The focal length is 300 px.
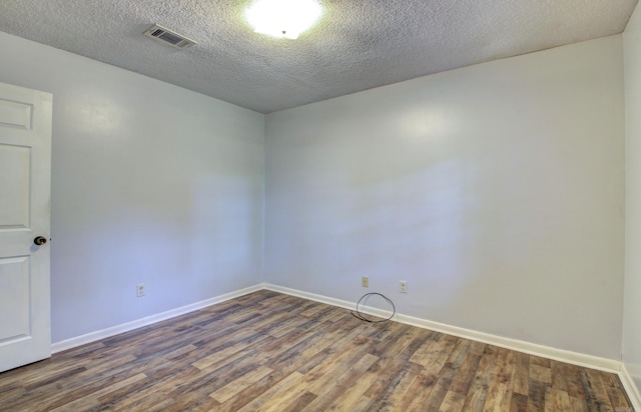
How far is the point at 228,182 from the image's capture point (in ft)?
12.7

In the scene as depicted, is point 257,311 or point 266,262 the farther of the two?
point 266,262

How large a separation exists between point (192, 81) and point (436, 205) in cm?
282

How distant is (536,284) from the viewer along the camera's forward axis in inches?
97.8

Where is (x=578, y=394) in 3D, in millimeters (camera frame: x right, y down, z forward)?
(1671, 1223, 1938)

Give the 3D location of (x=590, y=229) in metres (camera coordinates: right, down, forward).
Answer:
(2.07, 0.18, 2.29)

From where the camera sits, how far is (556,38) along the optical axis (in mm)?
2283

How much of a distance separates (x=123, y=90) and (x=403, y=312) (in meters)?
3.56

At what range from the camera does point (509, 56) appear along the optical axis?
2574 mm

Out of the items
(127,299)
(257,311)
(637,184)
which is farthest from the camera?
(257,311)

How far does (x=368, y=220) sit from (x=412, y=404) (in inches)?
74.0

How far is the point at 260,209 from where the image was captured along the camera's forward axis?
430cm

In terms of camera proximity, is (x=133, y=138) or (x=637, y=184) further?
(x=133, y=138)

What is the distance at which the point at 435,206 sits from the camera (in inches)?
116

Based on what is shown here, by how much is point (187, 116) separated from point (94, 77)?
89 cm

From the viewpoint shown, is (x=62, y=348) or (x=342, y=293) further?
(x=342, y=293)

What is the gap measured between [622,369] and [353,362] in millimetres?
1916

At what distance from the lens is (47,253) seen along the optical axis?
2.34 meters

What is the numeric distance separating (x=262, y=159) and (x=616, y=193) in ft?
12.3

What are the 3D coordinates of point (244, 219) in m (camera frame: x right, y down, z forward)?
(-1.03, 0.18, 4.08)

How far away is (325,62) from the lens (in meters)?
2.73

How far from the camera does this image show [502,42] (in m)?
2.36

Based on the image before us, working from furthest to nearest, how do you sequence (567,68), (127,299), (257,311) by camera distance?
(257,311) > (127,299) > (567,68)
